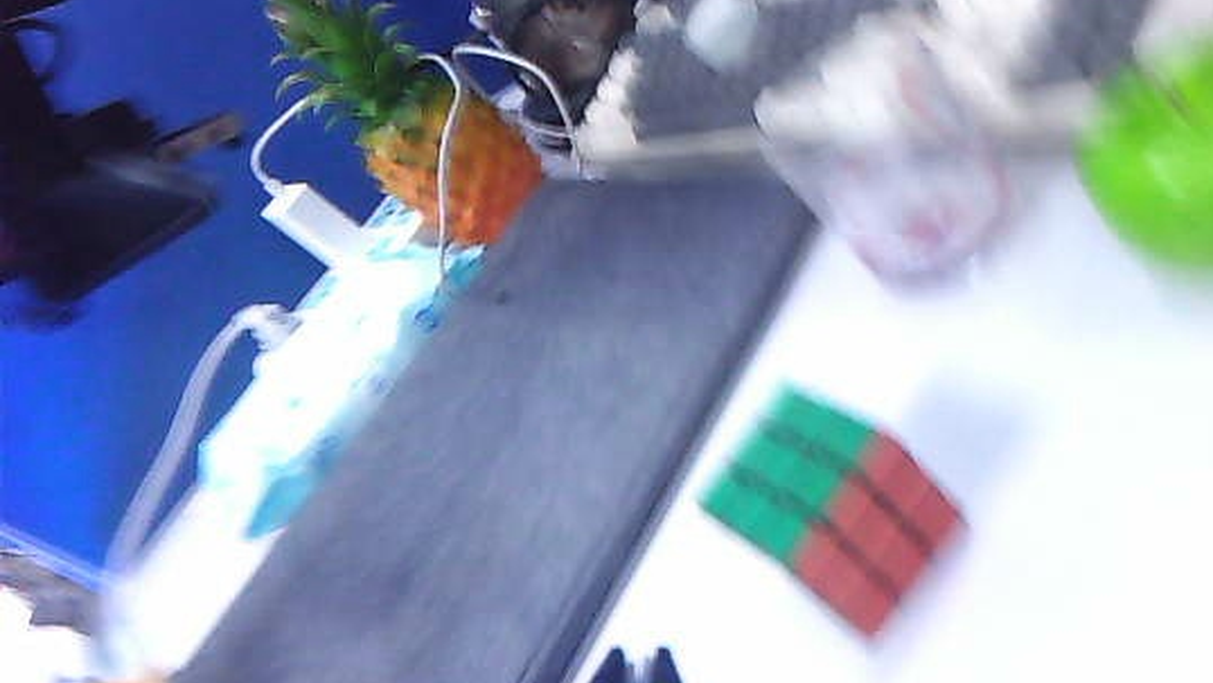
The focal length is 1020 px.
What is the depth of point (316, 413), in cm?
66.4
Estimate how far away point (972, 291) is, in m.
0.428
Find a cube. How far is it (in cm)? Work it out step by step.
Pixel: (833, 508)
Edge pixels: (750, 434), (923, 575)
Span in the image = sqrt((923 - 750)^2 + (575 - 434)^2) = 223 px
Actual span ≈ 7.6 cm
Depth = focal length * actual span / span in the image = 1020 * 7.6 / 223 = 34.8 cm
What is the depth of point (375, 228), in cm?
83.1
